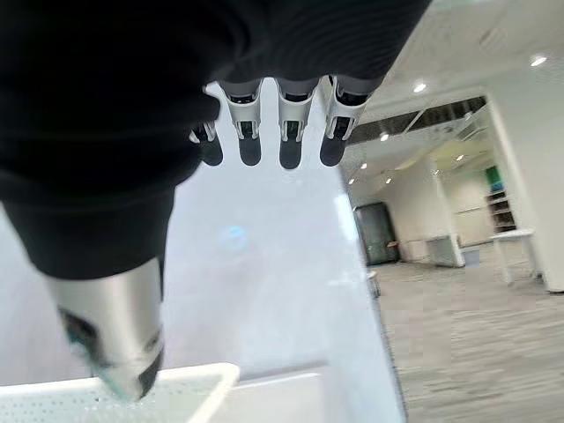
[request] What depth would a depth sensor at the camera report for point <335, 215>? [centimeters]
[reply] Around 65.2cm.
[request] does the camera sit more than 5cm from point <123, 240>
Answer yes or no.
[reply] Yes
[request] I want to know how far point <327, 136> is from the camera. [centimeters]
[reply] Maybe 14.7cm.
